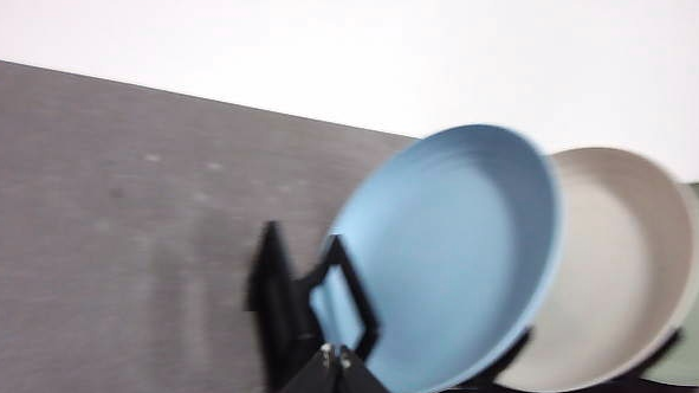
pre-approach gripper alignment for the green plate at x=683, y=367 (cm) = right: 28.9 and down: 17.2
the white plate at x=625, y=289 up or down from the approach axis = down
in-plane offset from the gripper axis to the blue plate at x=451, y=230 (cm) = right: 8.4 and down: 4.8
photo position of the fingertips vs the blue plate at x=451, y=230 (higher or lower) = lower
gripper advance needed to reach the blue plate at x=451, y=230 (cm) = 25.7
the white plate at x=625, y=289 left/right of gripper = right
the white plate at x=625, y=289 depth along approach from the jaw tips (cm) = 23.5
